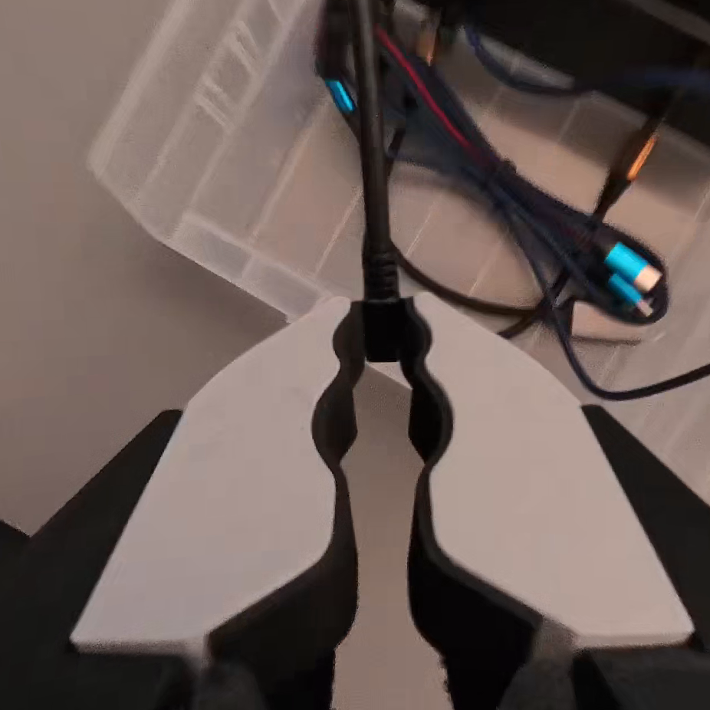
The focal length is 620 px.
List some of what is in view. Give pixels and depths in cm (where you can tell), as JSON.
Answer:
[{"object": "limp cable", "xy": [368, 146]}, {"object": "bin", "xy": [212, 115], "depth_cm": 23.4}]

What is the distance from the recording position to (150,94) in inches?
7.97

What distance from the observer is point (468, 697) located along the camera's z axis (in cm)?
27.6

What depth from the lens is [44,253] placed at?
1.039 ft

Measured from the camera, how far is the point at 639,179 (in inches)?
10.46

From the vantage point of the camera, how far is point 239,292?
0.984ft

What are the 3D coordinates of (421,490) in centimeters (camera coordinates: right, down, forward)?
(0.9, 1.8, 8.1)

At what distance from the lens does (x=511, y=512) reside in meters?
0.077

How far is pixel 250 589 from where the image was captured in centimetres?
7.0

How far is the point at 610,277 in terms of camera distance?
246 mm

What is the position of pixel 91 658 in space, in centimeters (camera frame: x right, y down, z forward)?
(-2.6, 3.1, 6.5)
